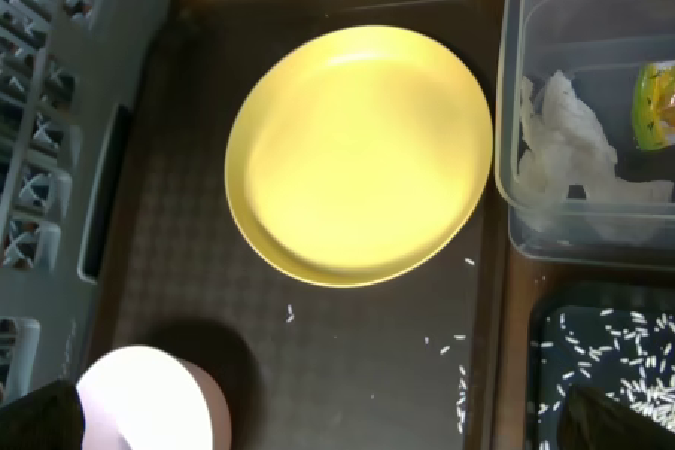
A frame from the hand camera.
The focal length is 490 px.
> Depth estimate for the yellow plate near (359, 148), please.
Approximately 342 mm.
> How far is the black tray near (578, 303) beyond where the jaws currently end, along the gripper axis?
Approximately 167 mm.
> How far sideways must you move the gripper to be aligned with the yellow plate?
30 mm right.
> hmm, the black tray near (578, 303)... left of my hand or right?
Right.
